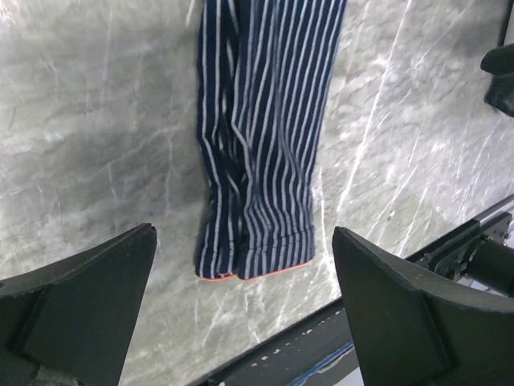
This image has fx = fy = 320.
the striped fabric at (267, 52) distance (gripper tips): 10 cm.
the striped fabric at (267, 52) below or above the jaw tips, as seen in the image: Above.
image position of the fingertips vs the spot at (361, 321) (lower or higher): Higher.
